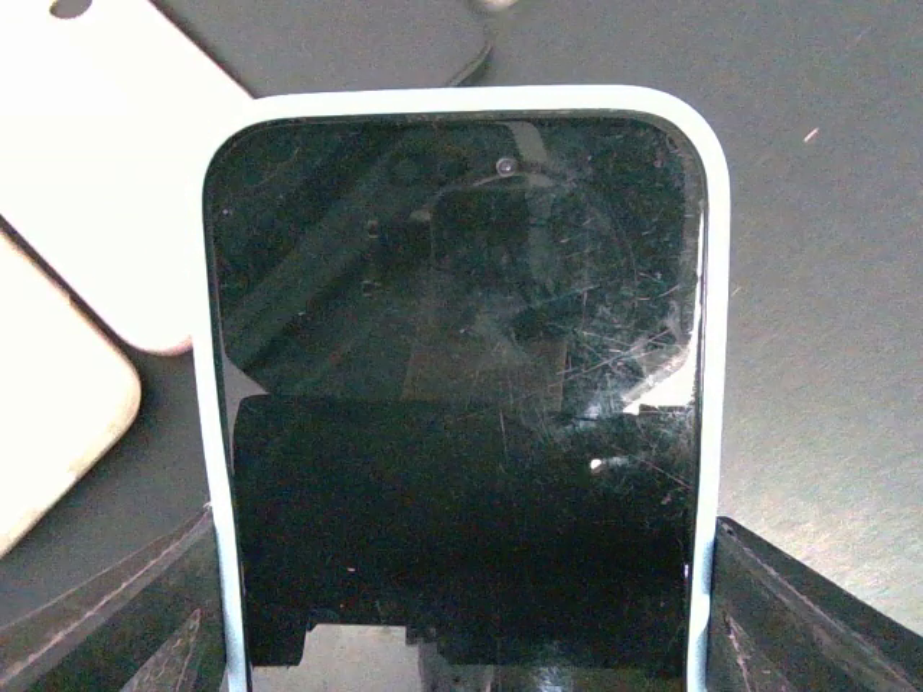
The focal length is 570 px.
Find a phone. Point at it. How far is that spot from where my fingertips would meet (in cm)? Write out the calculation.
Where the fingertips would meet: pixel (467, 545), depth ≈ 9.6 cm
Phone: pixel (463, 289), depth ≈ 7.7 cm
Ahead = object depth - fingertip depth = 7.7 - 9.6 = -1.9 cm
Right of the fingertips ≈ -0.1 cm
Down from the fingertips ≈ -4.1 cm
Distance = √(ahead² + right² + down²) = √((-1.9)² + (-0.1)² + (-4.1)²) = 4.5 cm
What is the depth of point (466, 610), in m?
0.083
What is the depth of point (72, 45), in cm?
18.2
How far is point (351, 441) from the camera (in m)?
0.080
